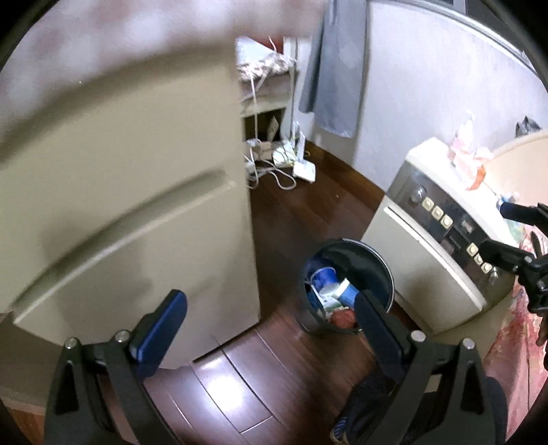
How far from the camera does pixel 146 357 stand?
0.201 feet

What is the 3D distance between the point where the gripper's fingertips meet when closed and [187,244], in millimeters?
88

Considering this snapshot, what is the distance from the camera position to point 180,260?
185 mm

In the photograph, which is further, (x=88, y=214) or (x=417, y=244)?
(x=417, y=244)

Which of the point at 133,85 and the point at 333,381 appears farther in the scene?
the point at 333,381

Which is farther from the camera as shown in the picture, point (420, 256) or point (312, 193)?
point (312, 193)

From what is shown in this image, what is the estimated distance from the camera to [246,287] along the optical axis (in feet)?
1.089

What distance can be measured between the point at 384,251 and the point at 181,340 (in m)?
0.602

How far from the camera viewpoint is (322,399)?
1.508 ft

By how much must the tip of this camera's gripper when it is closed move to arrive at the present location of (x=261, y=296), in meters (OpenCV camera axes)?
(-0.017, 0.176, 0.538)

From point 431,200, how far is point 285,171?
0.772m

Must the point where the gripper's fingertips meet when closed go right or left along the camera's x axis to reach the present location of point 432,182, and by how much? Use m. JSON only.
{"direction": "right", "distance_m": 0.401}

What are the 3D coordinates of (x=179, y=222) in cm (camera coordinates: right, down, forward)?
(-6.9, -0.9, 15.4)

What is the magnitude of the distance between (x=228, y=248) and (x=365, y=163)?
0.906 m

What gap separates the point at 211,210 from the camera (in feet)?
0.554

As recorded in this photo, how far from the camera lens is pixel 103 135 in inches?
2.98

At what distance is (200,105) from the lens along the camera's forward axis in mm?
103

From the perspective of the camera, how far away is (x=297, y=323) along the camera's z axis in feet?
2.016

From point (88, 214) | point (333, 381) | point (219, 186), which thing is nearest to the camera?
point (88, 214)

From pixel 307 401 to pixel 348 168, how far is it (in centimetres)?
102.7

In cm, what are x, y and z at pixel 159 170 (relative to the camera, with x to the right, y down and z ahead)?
(-6.8, -3.9, 11.5)

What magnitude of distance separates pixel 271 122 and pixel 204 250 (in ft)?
3.541

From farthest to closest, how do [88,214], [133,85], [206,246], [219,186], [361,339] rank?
[361,339], [206,246], [219,186], [88,214], [133,85]

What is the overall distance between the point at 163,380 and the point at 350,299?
2.066 ft

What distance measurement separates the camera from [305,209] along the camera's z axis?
904 mm

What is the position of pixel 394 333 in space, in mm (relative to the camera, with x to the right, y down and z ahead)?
(53, 42, 67)

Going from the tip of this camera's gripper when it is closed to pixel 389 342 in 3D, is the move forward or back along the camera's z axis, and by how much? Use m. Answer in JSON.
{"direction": "back", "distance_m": 0.063}
